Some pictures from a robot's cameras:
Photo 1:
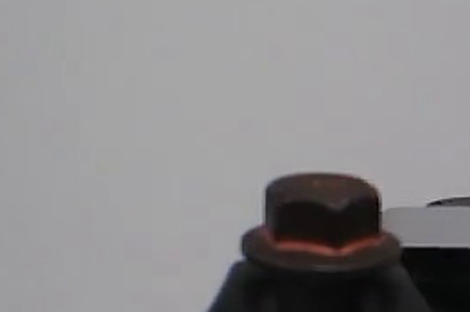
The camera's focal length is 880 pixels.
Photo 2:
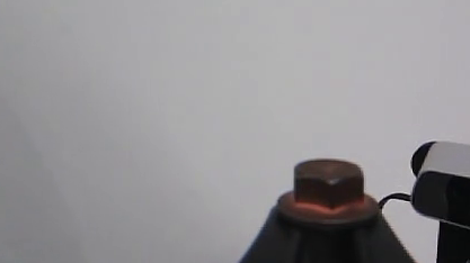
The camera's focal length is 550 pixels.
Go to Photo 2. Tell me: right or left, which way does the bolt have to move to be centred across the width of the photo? Left
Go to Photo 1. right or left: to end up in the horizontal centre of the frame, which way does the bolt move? Left
